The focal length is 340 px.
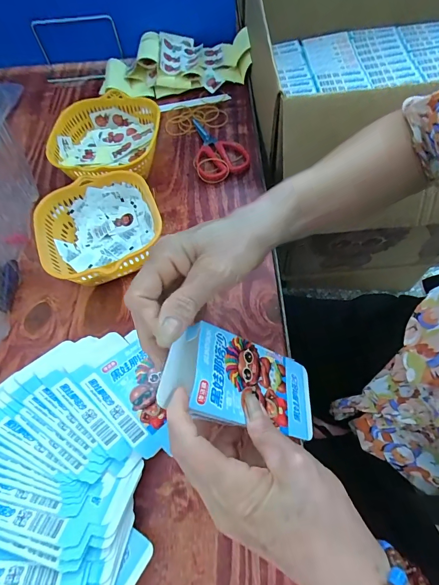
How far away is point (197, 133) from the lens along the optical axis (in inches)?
21.16

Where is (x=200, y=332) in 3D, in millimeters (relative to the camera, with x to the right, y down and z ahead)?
(-14, 30, 251)

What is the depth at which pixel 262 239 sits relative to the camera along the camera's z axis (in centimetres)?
24.4

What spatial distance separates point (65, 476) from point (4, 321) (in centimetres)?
20.9

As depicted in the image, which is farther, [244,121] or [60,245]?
[244,121]

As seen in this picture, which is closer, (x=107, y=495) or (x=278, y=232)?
(x=278, y=232)

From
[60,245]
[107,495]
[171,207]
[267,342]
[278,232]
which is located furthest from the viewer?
[171,207]

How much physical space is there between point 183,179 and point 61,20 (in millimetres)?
377

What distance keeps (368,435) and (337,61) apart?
0.64m

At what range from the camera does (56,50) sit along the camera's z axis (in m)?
0.68

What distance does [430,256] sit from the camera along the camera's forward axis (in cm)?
73.6

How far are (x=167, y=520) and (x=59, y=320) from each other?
0.24 metres

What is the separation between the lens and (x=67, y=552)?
0.25 meters

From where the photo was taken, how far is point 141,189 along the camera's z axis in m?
0.41

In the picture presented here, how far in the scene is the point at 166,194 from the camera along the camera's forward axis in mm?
483

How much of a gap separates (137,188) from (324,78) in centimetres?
42.1

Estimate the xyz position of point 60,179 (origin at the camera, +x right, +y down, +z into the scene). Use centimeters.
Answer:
(-23.9, -17.0, 50.7)

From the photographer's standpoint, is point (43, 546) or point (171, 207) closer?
point (43, 546)

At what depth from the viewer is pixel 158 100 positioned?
1.908 feet

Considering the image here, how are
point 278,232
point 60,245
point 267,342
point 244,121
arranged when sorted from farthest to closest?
point 244,121 → point 60,245 → point 267,342 → point 278,232

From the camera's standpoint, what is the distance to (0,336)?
39.2 cm

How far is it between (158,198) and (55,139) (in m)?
0.16

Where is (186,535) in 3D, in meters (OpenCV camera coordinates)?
(-0.029, 0.210, 0.292)
